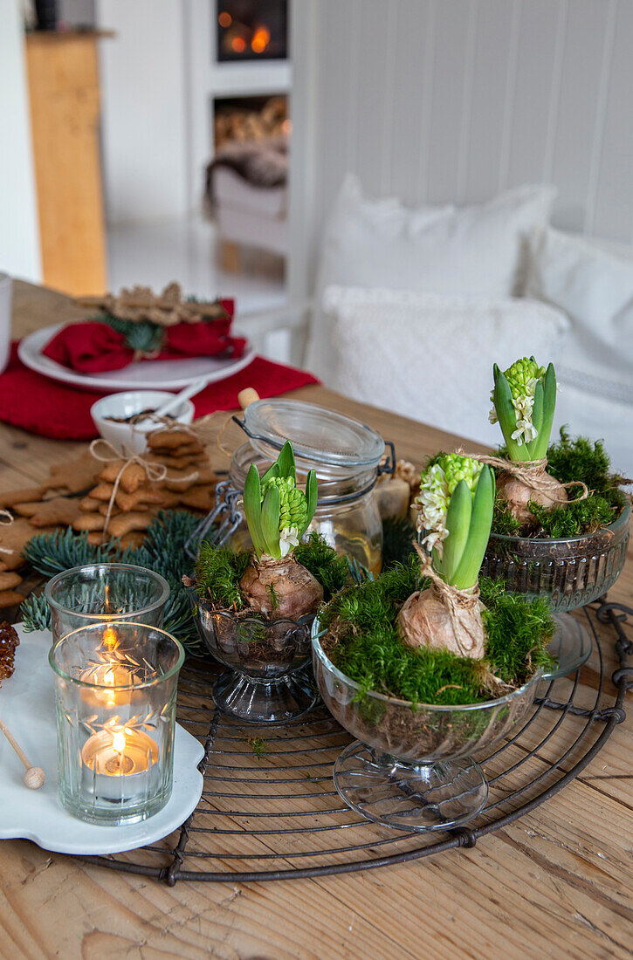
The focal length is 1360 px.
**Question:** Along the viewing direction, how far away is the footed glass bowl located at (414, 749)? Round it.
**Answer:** approx. 0.8 metres

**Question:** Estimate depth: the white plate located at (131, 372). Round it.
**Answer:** approx. 1.5 metres

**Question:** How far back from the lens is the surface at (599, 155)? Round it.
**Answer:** approx. 2.0 metres

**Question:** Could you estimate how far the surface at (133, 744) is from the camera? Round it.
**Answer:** approx. 0.8 metres

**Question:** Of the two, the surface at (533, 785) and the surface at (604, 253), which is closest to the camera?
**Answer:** the surface at (533, 785)

